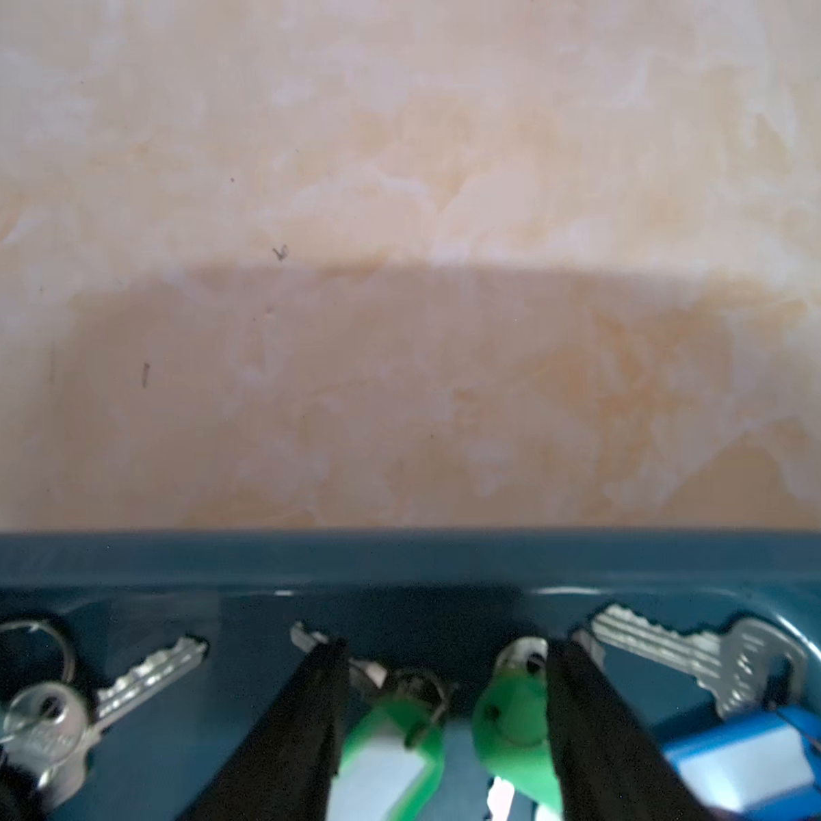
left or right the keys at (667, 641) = right
